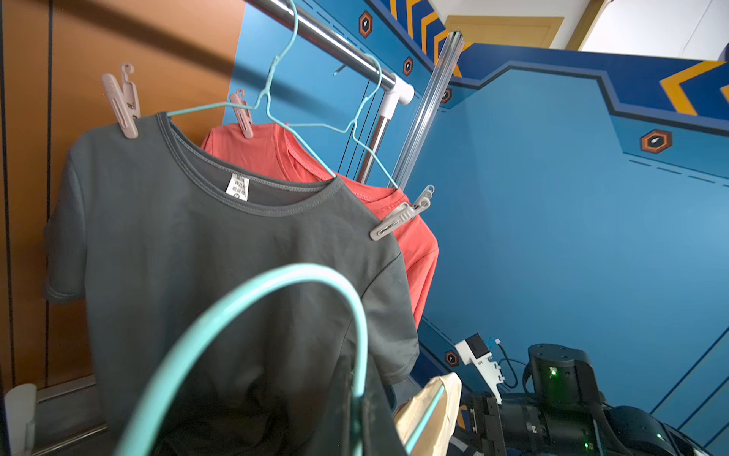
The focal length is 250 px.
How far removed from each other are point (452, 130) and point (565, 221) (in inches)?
15.07

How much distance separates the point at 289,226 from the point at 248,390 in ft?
1.02

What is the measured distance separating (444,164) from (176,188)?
720 millimetres

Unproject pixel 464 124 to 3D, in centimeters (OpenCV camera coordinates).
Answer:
(32.4, -28.1, 76.7)

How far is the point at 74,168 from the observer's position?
29.1 cm

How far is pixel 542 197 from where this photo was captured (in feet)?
2.09

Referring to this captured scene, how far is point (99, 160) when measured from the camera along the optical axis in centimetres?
29.4

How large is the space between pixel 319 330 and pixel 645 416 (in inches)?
16.97

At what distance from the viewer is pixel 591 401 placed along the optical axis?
32.6 cm

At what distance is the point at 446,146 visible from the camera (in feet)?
2.64

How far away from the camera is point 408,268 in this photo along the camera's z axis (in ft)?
1.33

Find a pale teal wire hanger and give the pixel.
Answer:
(271, 282)

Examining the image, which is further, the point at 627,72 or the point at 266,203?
the point at 627,72

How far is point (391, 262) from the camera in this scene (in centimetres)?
30.2

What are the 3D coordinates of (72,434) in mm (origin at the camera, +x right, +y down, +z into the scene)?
(-447, 312, 400)

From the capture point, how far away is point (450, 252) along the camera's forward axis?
0.79 m

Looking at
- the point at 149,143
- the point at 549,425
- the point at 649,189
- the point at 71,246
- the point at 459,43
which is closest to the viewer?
the point at 149,143

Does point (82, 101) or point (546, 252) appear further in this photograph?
point (546, 252)
